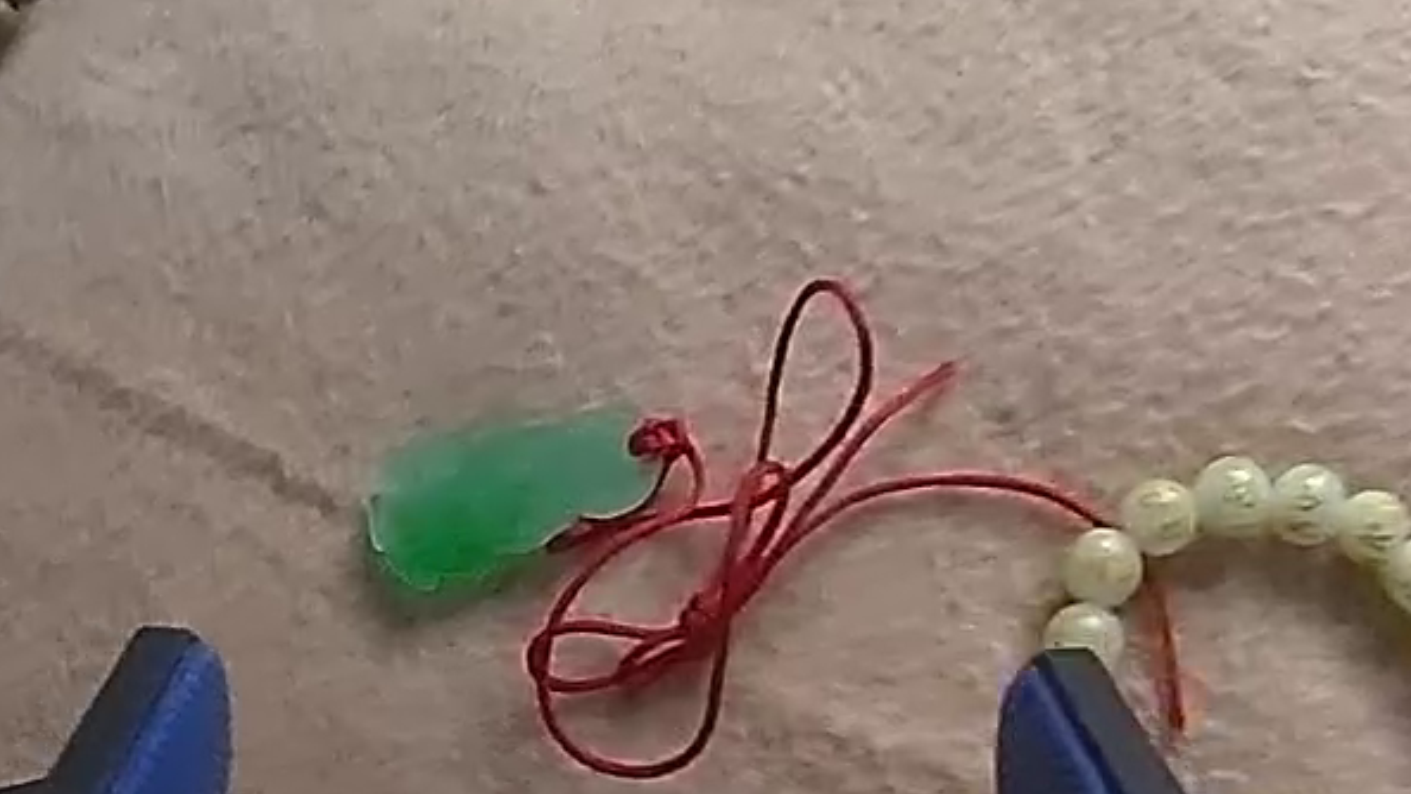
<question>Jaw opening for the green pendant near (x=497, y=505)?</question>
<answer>1.7 centimeters</answer>
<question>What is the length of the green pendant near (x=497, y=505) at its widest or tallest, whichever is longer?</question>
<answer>3.1 centimeters</answer>
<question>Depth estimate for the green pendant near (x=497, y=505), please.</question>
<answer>15.0 centimeters</answer>
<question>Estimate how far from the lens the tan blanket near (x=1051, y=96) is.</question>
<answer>15.6 centimeters</answer>
